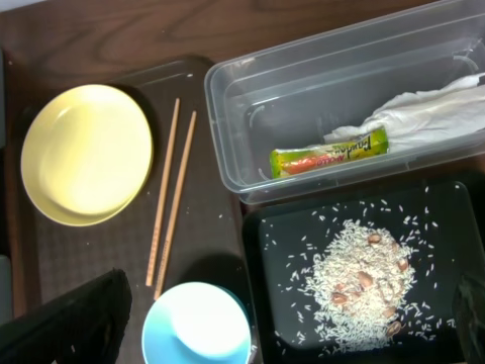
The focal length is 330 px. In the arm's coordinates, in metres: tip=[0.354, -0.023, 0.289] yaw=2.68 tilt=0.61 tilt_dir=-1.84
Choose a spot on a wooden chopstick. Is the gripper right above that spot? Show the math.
Wooden chopstick: pixel (192, 124)
Going straight down, the gripper lands at: (322, 252)
Gap right in the image ≈ -0.163 m
Gap up in the image ≈ 0.160 m
Image right, in the arm's axes = (cos(yaw), sin(yaw)) = (cos(2.68), sin(2.68)) = (-0.895, 0.445)
Image up, in the arm's axes = (-sin(yaw), cos(yaw)) = (-0.445, -0.895)
Move = gap right × image right + gap up × image up = -0.163 × (-0.895, 0.445) + 0.160 × (-0.445, -0.895) = (0.075, -0.216) m
Target = tip + move = (0.354, -0.023) + (0.075, -0.216) = (0.429, -0.239) m
Length of the move = √(0.075² + (-0.216)²) = 0.229 m
Lined up (within 0.02 m)? 0.229 ≥ 0.02, so no
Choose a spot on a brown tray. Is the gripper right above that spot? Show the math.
Brown tray: pixel (80, 252)
Going straight down, the gripper lands at: (322, 252)
Gap right in the image ≈ -0.312 m
Gap up in the image ≈ -0.003 m
Image right, in the arm's axes = (cos(yaw), sin(yaw)) = (cos(2.68), sin(2.68)) = (-0.895, 0.445)
Image up, in the arm's axes = (-sin(yaw), cos(yaw)) = (-0.445, -0.895)
Move = gap right × image right + gap up × image up = -0.312 × (-0.895, 0.445) + (-0.003) × (-0.445, -0.895) = (0.281, -0.136) m
Target = tip + move = (0.354, -0.023) + (0.281, -0.136) = (0.635, -0.159) m
Length of the move = √(0.281² + (-0.136)²) = 0.312 m
Lined up (within 0.02 m)? 0.312 ≥ 0.02, so no
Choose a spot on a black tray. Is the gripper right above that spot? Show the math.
Black tray: pixel (468, 239)
Going straight down, the gripper lands at: (322, 252)
Gap right in the image ≈ 0.162 m
Gap up in the image ≈ 0.016 m
Image right, in the arm's axes = (cos(yaw), sin(yaw)) = (cos(2.68), sin(2.68)) = (-0.895, 0.445)
Image up, in the arm's axes = (-sin(yaw), cos(yaw)) = (-0.445, -0.895)
Move = gap right × image right + gap up × image up = 0.162 × (-0.895, 0.445) + 0.016 × (-0.445, -0.895) = (-0.152, 0.058) m
Target = tip + move = (0.354, -0.023) + (-0.152, 0.058) = (0.202, 0.035) m
Length of the move = √((-0.152)² + 0.058²) = 0.163 m
Lined up (within 0.02 m)? 0.163 ≥ 0.02, so no
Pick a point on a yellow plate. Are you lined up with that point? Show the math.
Yellow plate: pixel (86, 155)
Going straight down, the gripper lands at: (322, 252)
Gap right in the image ≈ -0.315 m
Gap up in the image ≈ 0.125 m
Image right, in the arm's axes = (cos(yaw), sin(yaw)) = (cos(2.68), sin(2.68)) = (-0.895, 0.445)
Image up, in the arm's axes = (-sin(yaw), cos(yaw)) = (-0.445, -0.895)
Move = gap right × image right + gap up × image up = -0.315 × (-0.895, 0.445) + 0.125 × (-0.445, -0.895) = (0.226, -0.252) m
Target = tip + move = (0.354, -0.023) + (0.226, -0.252) = (0.580, -0.275) m
Length of the move = √(0.226² + (-0.252)²) = 0.338 m
Lined up (within 0.02 m)? 0.338 ≥ 0.02, so no
